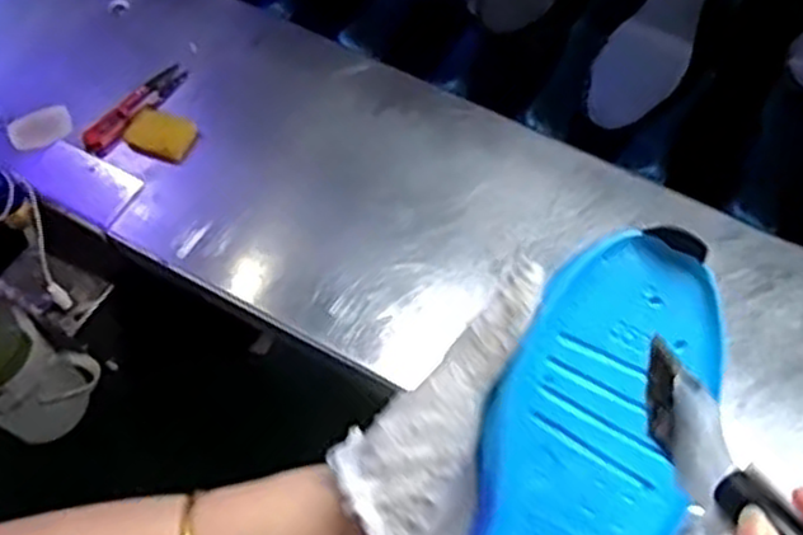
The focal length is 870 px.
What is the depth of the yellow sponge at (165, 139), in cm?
68.3
